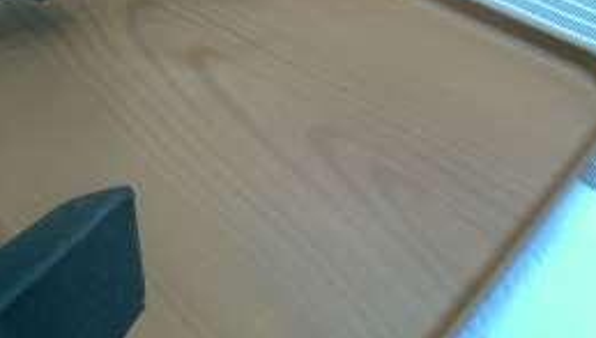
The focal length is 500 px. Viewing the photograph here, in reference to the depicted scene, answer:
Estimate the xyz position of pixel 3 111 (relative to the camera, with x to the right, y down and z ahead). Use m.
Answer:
(-0.164, -0.032, 0.293)

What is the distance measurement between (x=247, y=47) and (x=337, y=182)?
0.111 m

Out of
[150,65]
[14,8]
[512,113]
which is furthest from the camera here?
[14,8]

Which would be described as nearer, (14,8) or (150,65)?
(150,65)

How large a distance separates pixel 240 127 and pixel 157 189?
0.051 m

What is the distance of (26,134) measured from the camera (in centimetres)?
27.9

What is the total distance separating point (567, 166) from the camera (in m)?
0.217

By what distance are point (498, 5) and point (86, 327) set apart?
0.951 ft

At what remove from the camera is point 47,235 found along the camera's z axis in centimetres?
7.4

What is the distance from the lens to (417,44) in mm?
276

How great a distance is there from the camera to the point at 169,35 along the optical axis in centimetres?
31.3

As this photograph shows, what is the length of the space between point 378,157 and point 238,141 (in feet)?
0.233

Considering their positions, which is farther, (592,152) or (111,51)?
(111,51)

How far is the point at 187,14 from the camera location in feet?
1.059

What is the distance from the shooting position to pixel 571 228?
0.204 metres

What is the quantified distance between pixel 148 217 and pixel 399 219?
114 millimetres

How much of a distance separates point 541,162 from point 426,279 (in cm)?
8.0

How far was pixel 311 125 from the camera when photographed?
25.3 cm

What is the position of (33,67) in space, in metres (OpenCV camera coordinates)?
(-0.158, -0.061, 0.312)

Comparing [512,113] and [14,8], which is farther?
[14,8]

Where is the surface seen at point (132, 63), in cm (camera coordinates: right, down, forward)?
(-9.6, -6.2, 30.2)

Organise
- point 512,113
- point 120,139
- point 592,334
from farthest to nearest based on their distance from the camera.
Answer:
point 120,139 > point 512,113 > point 592,334

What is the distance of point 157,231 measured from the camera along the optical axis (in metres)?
0.230
